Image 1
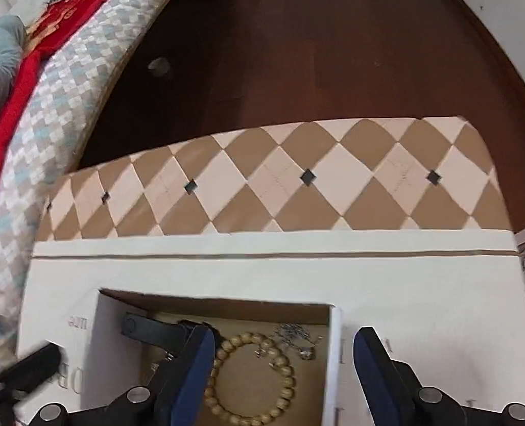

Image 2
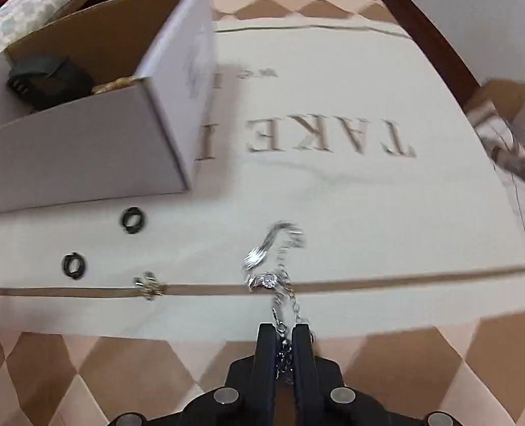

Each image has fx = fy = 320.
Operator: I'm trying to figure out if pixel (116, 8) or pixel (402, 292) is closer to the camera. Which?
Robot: I'd say pixel (402, 292).
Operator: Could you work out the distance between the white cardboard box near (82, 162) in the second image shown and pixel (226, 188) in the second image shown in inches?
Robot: About 2.9 inches apart.
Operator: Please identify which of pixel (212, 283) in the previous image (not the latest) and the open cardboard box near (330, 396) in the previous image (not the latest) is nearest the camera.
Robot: The open cardboard box near (330, 396) in the previous image (not the latest) is nearer.
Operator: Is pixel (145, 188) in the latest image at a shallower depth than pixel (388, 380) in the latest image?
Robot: No.
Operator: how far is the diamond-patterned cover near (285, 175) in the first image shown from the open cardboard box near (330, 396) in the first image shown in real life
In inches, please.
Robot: Just about 8.0 inches.
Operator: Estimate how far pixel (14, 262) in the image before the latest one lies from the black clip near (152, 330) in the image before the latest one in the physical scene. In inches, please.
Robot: The distance is about 14.0 inches.
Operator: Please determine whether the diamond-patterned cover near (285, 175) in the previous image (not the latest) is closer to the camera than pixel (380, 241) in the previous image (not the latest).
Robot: No.
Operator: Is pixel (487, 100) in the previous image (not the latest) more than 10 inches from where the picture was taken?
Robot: Yes.
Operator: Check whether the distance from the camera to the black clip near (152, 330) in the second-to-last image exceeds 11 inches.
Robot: No.
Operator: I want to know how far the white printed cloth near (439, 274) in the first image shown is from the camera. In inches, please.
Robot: 8.9 inches, roughly.
